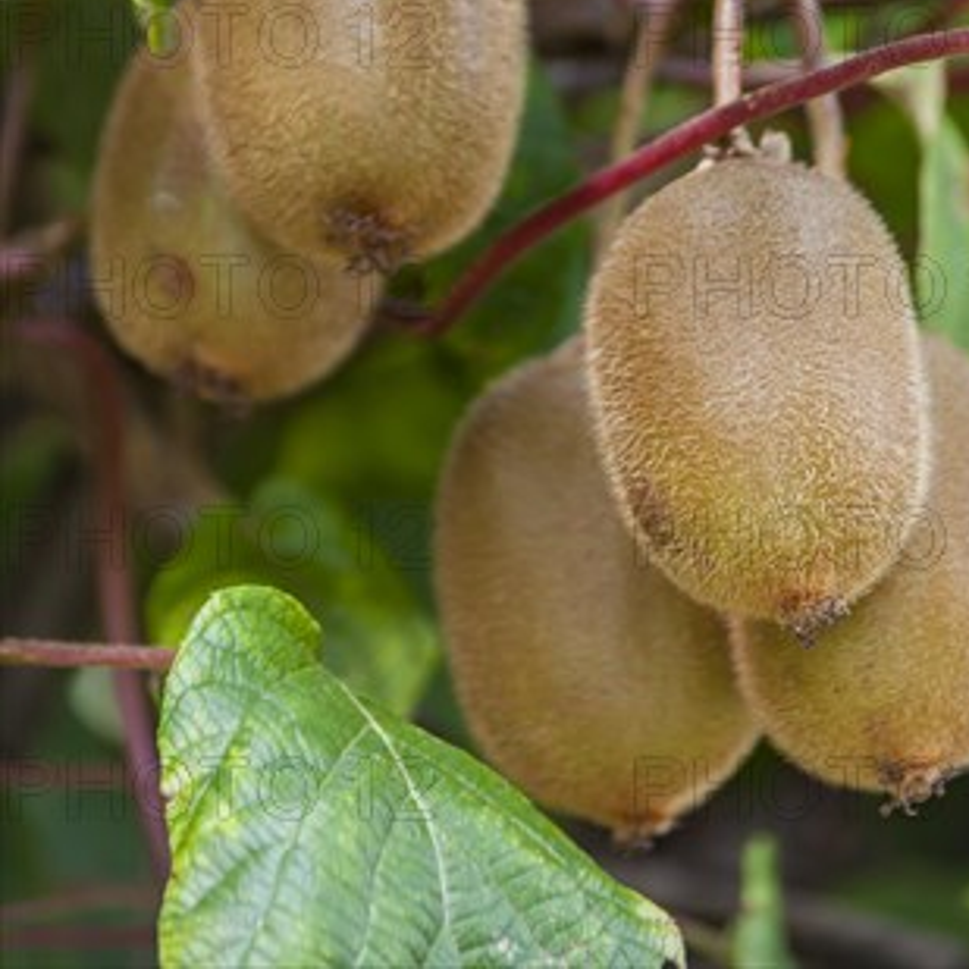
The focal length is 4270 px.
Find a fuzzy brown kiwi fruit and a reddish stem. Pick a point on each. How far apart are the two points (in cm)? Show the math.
Fuzzy brown kiwi fruit: at (575, 622), depth ≈ 60.1 cm
Reddish stem: at (117, 562), depth ≈ 69.4 cm
Gap in the image plane ≈ 7.4 cm
Depth gap = 69.4 − 60.1 = 9.3 cm
Total distance = √(gap in the image plane² + depth gap²) = √(7.4² + 9.3²) = 11.9 cm
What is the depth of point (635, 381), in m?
0.57
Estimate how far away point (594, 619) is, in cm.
60.1
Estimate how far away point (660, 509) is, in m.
0.56
